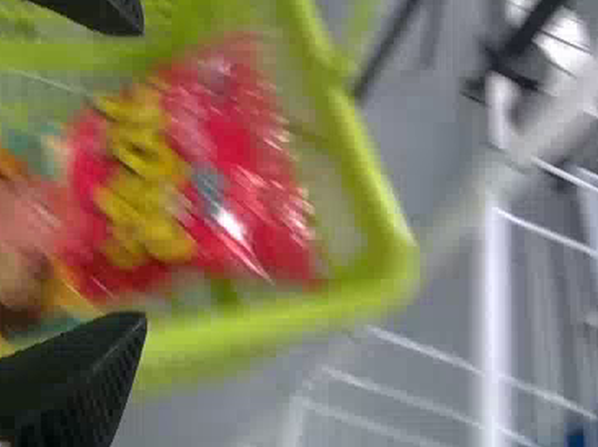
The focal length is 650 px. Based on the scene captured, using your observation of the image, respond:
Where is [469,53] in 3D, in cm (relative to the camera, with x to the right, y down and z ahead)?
(59.8, -60.2, 217.6)

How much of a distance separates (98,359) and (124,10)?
8.3cm

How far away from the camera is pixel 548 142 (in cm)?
28.2

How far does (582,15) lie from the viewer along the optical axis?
274.5cm

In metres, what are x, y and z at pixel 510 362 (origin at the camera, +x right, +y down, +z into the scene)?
(0.493, 0.328, 1.480)

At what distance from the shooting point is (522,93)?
2.11 m

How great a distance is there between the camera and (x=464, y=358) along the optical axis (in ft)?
4.75

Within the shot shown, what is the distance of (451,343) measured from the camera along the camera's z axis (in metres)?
1.46

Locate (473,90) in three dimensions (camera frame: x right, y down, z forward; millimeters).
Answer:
(570, -438, 2041)

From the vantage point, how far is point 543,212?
72.35 inches

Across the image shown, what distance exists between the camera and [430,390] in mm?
1375

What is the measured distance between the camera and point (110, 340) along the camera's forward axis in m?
0.16

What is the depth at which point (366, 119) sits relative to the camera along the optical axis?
5.782 ft
